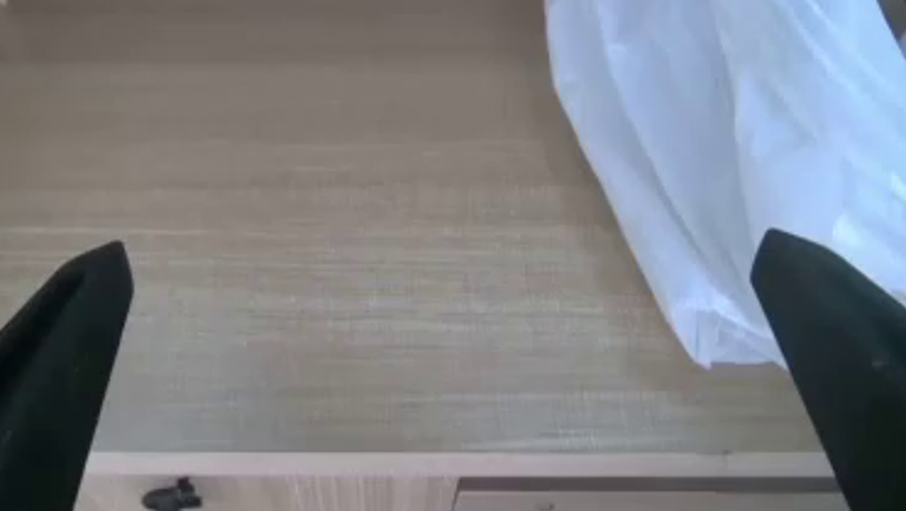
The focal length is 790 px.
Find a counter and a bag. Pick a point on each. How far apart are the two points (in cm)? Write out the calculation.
Counter: at (291, 211), depth ≈ 43.2 cm
Bag: at (731, 113), depth ≈ 35.3 cm
Difference in the image plane ≈ 20.8 cm
Depth difference = 43.2 - 35.3 = 7.9 cm
Distance = sqrt(difference in the image plane^2 + depth difference^2) = sqrt(20.8^2 + 7.9^2) = 22.2 cm
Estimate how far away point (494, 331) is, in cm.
39.3
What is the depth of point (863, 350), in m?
0.094
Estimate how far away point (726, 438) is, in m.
0.367
